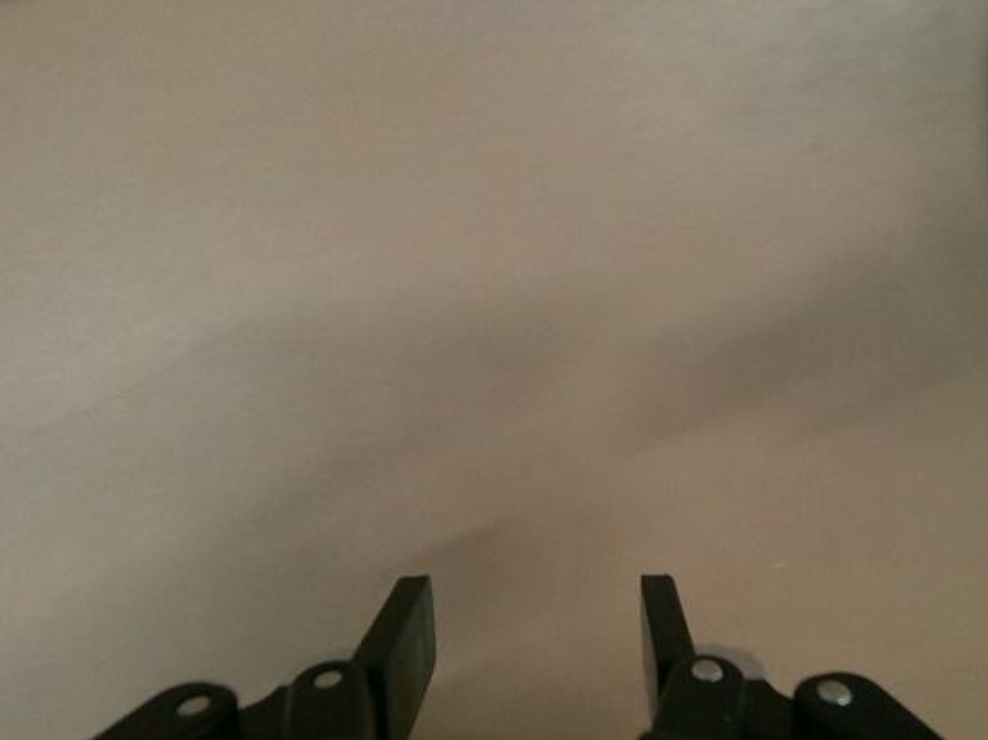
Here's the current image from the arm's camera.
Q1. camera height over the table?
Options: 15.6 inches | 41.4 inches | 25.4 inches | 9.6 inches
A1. 9.6 inches

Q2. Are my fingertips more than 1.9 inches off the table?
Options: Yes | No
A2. Yes

